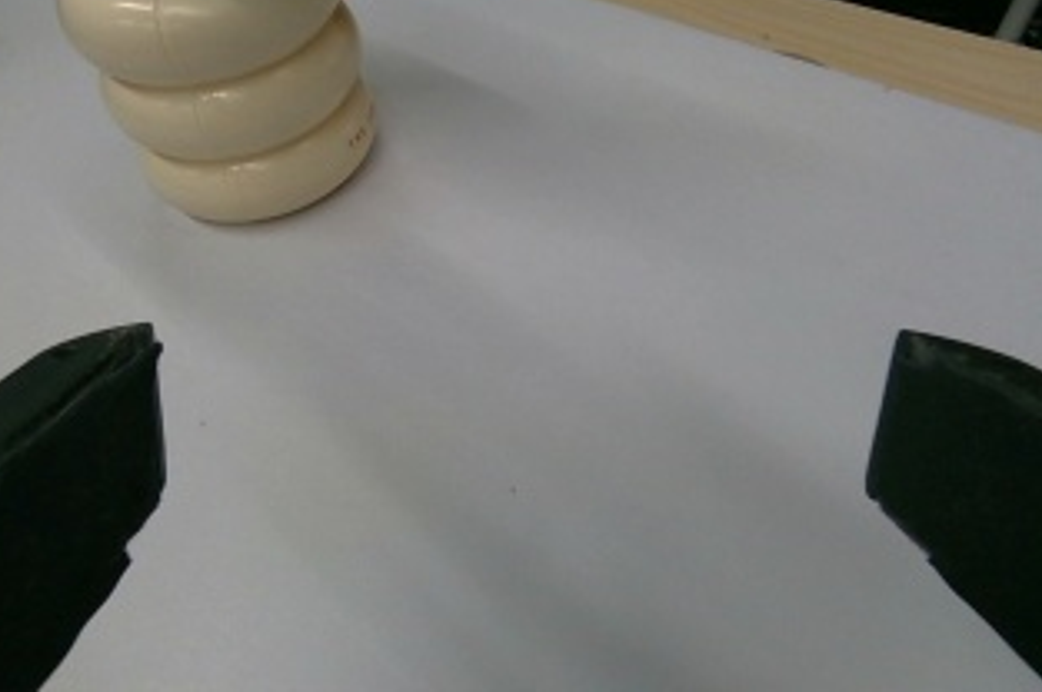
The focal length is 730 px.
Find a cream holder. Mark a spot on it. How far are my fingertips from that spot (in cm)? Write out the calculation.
Where the fingertips would meet: at (499, 334), depth ≈ 11.2 cm
Cream holder: at (224, 51), depth ≈ 23.8 cm
Forward = object depth - fingertip depth = 23.8 - 11.2 = 12.6 cm
Right of the fingertips ≈ -8.0 cm
Down from the fingertips ≈ -8.6 cm
Total distance = √(forward² + right² + down²) = √(12.6² + (-8.0)² + (-8.6)²) = 17.2 cm
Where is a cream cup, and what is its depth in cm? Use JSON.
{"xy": [174, 28], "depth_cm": 23.0}
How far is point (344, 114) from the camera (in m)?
0.286
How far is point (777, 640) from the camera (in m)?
0.174
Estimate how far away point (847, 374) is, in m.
0.219
